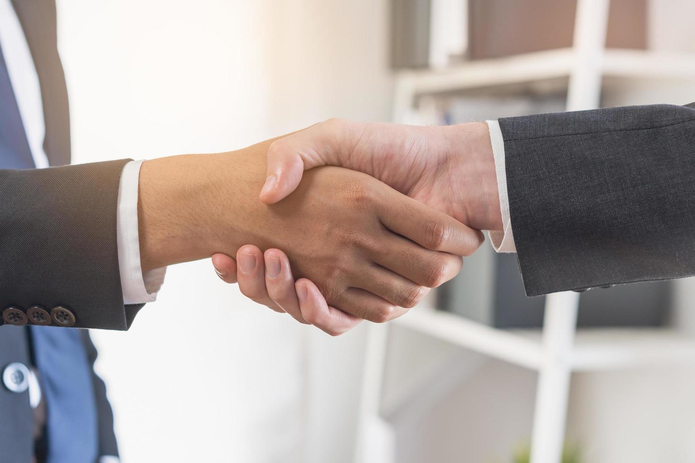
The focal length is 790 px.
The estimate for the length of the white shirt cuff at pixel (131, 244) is 10.0 centimeters.
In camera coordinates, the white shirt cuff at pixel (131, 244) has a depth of 56.4 centimeters.
